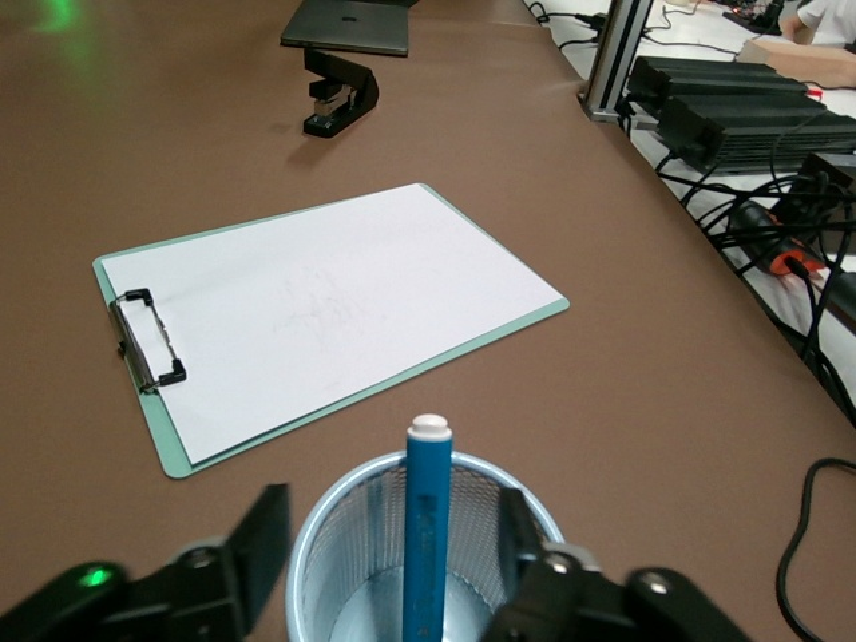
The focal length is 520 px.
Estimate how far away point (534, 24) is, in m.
1.134
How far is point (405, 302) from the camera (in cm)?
39.6
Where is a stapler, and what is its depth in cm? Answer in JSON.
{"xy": [337, 102], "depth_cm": 61.6}
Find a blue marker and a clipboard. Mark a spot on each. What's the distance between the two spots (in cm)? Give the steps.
Blue marker: pixel (428, 543), depth ≈ 17.2 cm
Clipboard: pixel (321, 314), depth ≈ 37.6 cm
Offset in the image plane ≈ 11.2 cm
Depth offset = 37.6 - 17.2 = 20.4 cm
Total distance = sqrt(offset in the image plane^2 + depth offset^2) = sqrt(11.2^2 + 20.4^2) = 23.3 cm
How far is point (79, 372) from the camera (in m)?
0.318
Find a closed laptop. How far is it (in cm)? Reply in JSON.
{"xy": [351, 24], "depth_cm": 93.0}
